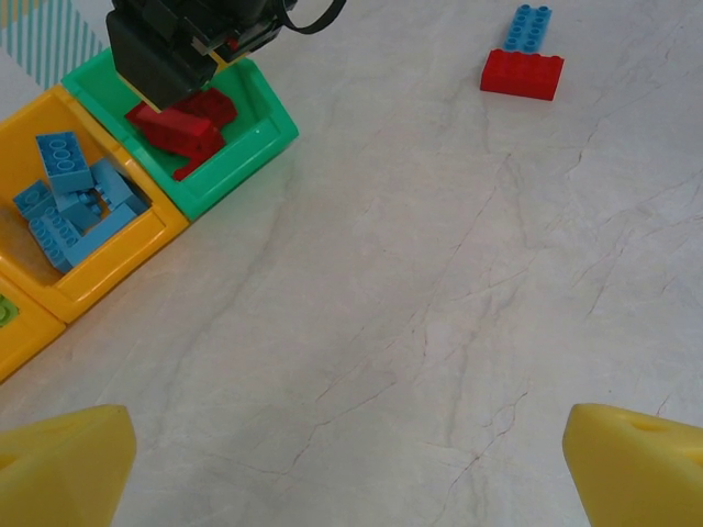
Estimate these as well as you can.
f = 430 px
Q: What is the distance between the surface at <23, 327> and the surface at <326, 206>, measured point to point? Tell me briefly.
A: Roughly 245 mm.
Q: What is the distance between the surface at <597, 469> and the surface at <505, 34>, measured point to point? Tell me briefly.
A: Roughly 447 mm.
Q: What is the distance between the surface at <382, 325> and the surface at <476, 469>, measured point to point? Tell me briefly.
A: Roughly 108 mm.
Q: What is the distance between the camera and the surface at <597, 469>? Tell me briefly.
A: Somewhere near 82 mm.
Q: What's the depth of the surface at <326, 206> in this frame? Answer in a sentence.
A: I'd estimate 365 mm.
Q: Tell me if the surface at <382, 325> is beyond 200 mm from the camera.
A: Yes
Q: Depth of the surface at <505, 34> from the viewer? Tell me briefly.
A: 423 mm, roughly.
